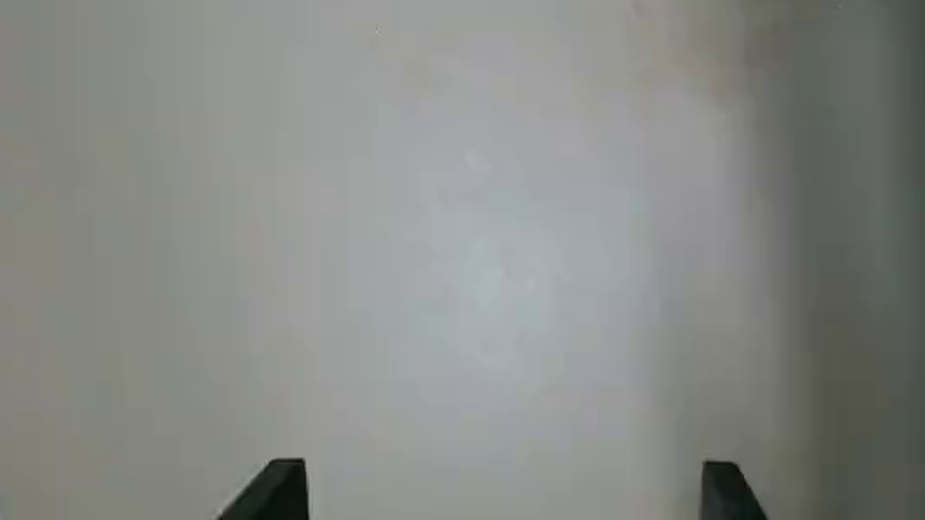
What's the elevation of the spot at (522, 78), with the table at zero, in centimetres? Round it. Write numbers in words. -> Zero centimetres.
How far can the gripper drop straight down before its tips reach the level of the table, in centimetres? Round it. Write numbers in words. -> Forty-five centimetres.
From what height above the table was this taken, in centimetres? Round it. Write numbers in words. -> Fifty-nine centimetres.
